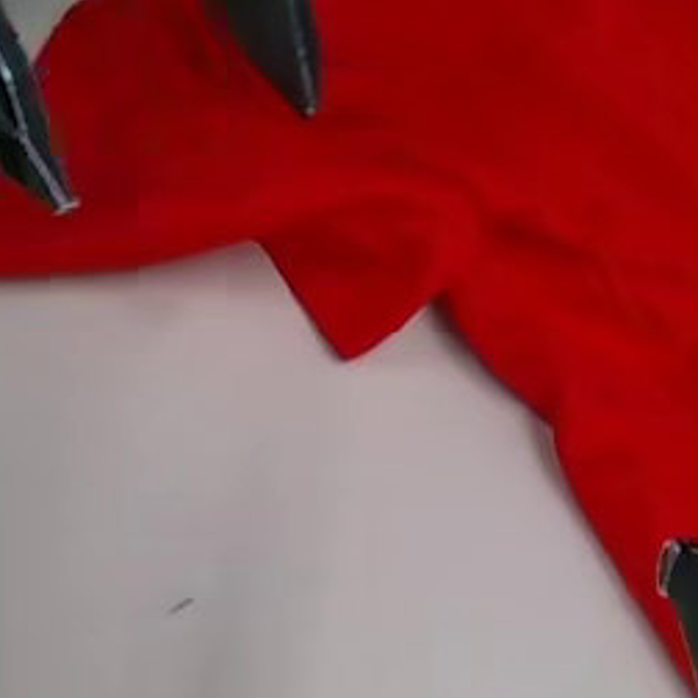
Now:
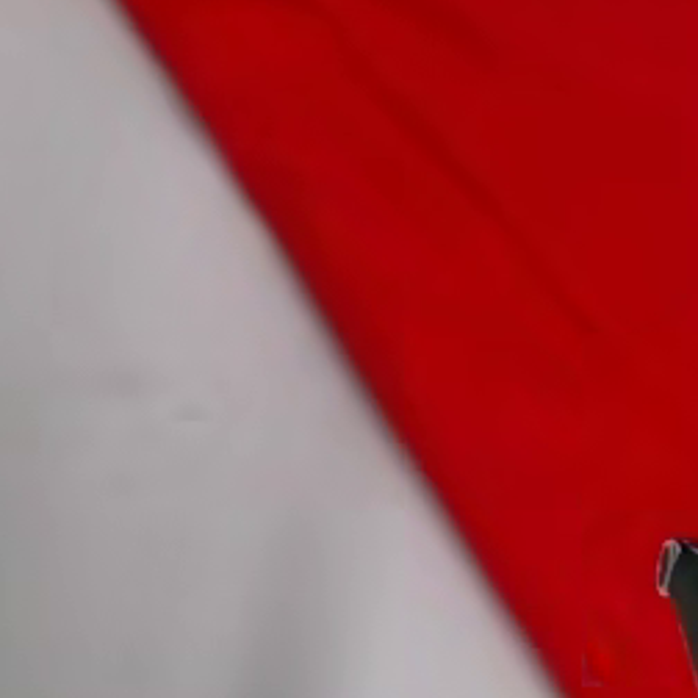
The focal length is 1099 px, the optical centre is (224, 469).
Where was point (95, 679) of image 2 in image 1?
out of view
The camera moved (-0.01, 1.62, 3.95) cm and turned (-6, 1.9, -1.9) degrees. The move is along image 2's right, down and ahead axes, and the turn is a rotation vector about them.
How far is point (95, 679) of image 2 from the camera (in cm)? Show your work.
Same point in image 1: out of view, so can't triangulate
Depth by eye ≈ 16.1 cm
